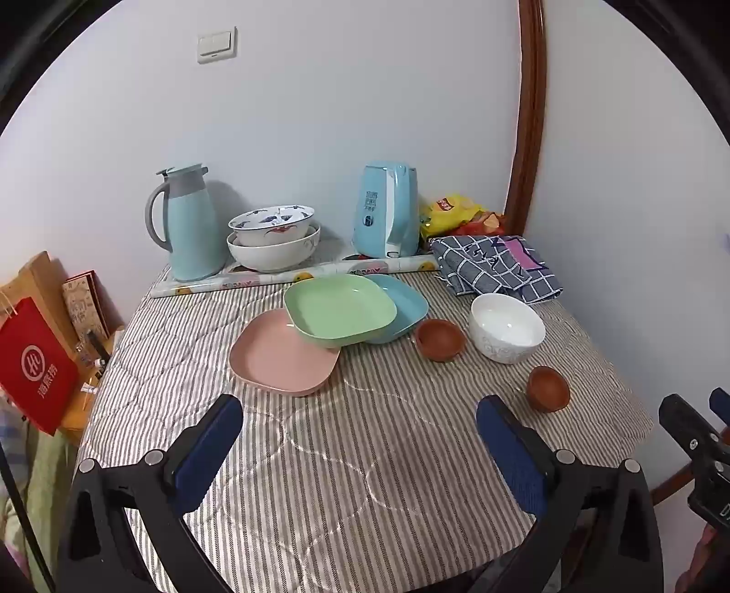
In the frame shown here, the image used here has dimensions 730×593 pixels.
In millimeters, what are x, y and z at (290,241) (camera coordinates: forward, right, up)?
(502, -131, 143)

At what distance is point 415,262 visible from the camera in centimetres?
54.9

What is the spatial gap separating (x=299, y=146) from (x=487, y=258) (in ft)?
1.570

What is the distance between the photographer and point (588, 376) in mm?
349

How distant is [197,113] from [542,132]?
88.3cm

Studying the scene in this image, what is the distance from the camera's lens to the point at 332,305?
41.1cm

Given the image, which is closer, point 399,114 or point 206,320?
point 206,320

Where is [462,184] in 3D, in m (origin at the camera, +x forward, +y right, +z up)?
(0.670, 0.280, 0.366)

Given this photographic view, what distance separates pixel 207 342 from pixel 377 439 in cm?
29.0

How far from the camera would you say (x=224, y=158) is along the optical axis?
0.505 m

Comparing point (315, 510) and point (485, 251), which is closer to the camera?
point (315, 510)

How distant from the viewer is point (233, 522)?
198 millimetres

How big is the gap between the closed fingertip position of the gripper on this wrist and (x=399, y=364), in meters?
0.252

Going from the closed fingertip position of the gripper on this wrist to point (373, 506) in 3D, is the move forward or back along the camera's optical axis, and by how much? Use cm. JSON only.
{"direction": "forward", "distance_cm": 9.6}

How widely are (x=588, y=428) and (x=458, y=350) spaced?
0.238 meters

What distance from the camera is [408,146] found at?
1.915ft

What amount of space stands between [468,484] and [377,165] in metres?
0.551

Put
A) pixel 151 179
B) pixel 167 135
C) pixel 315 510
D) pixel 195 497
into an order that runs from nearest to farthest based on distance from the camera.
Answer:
pixel 195 497 → pixel 315 510 → pixel 167 135 → pixel 151 179

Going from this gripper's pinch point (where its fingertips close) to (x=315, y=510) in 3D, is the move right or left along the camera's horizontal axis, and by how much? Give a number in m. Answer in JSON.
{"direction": "left", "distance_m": 0.043}

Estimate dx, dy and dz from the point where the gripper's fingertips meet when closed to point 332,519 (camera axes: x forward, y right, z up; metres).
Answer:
(0.084, -0.026, -0.156)

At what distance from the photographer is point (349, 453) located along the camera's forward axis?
10.71 inches

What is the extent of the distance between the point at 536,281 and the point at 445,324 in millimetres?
294

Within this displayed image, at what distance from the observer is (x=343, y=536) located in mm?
201

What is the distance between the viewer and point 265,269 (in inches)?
19.71

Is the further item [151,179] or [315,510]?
[151,179]

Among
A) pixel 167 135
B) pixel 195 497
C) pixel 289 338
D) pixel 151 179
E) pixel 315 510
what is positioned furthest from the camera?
pixel 151 179

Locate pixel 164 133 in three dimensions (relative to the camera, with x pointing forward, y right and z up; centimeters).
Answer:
(41.7, -44.9, 42.2)
